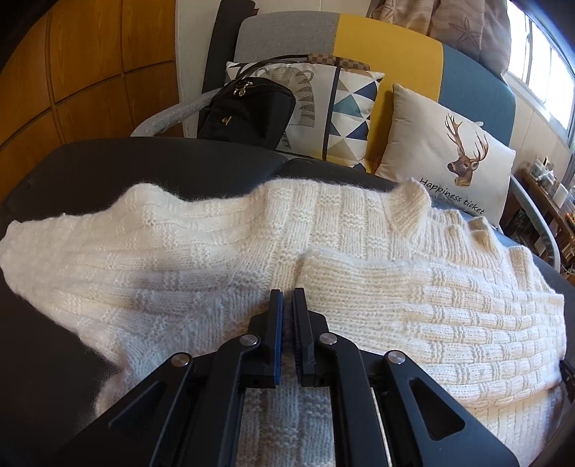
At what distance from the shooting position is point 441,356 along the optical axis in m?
0.098

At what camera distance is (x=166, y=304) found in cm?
11.3

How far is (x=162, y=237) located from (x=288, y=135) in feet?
1.873

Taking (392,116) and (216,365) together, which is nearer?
(216,365)

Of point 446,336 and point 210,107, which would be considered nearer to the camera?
point 446,336

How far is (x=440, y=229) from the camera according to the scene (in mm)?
171

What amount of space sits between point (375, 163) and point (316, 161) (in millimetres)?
477

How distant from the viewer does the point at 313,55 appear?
1.654 feet

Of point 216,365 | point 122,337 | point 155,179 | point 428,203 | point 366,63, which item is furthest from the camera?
point 366,63

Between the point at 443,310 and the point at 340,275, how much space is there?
8.0 centimetres

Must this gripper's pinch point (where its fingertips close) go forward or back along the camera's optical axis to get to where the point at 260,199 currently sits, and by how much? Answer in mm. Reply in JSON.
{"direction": "forward", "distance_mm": 41}

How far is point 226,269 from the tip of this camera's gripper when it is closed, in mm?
38

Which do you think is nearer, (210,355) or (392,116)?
(210,355)

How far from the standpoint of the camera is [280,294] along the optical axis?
0.383ft

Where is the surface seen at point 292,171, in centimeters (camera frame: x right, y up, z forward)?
(1.0, 7.7, 24.5)

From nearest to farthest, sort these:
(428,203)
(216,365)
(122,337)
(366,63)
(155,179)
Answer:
1. (216,365)
2. (122,337)
3. (428,203)
4. (155,179)
5. (366,63)

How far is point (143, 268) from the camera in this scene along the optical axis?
0.125 metres

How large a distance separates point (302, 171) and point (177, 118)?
50.2 centimetres

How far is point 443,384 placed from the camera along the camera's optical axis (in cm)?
8.6

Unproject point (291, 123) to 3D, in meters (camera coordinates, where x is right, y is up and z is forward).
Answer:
(0.024, 0.336, 0.582)

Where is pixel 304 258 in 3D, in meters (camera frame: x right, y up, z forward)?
(0.013, -0.012, 0.139)

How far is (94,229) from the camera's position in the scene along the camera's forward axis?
142mm

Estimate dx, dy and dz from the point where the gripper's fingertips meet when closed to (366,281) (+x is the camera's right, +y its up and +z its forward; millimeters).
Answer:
(52, 9, 0)

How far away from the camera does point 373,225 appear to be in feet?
0.537

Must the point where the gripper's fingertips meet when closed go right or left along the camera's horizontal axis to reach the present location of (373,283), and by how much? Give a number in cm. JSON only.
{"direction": "right", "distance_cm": 5.7}

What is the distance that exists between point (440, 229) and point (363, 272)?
110 mm

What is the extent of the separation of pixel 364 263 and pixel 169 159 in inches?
10.79
